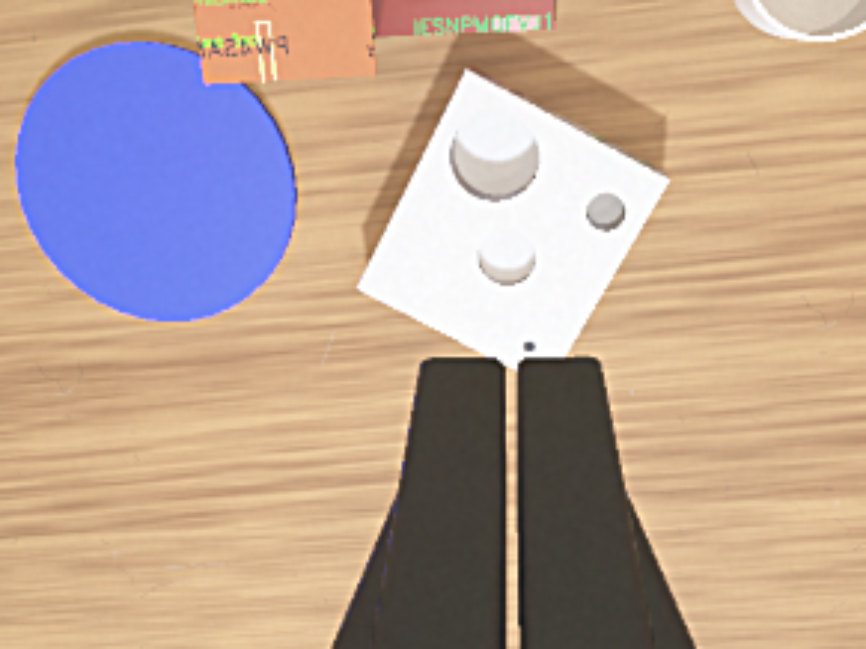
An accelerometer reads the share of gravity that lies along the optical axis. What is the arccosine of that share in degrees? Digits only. 22
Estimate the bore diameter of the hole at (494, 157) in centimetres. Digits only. 3.0
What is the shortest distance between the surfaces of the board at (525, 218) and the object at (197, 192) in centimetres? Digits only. 3.1
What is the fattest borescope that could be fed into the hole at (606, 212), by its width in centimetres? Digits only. 1.3
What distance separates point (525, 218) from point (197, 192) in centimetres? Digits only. 12.0
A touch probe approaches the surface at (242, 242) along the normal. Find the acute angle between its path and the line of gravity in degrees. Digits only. 0
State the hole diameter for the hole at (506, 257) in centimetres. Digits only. 2.0
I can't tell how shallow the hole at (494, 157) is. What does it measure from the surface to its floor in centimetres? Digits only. 1.3
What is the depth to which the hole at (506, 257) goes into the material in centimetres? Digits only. 0.5
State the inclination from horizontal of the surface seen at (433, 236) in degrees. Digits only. 0
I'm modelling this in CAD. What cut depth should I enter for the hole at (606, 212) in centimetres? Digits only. 1.2
